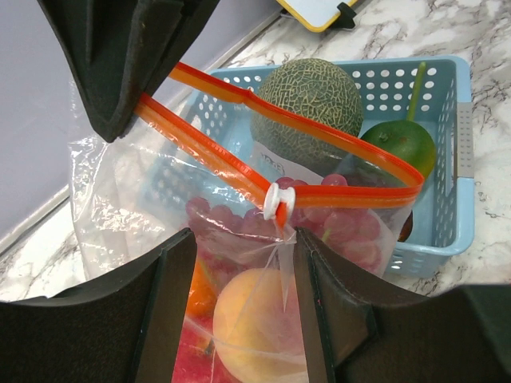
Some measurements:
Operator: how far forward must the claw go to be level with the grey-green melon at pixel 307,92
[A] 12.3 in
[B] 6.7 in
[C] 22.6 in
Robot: [B] 6.7 in
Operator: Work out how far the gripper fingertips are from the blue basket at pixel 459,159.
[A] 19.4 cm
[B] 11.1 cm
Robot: [A] 19.4 cm
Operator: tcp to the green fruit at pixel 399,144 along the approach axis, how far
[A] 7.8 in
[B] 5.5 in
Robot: [B] 5.5 in
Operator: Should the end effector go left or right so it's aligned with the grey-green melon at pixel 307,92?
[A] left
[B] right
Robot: [B] right
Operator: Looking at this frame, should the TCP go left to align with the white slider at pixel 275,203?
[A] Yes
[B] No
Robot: [B] No
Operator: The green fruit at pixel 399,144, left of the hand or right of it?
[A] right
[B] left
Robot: [A] right
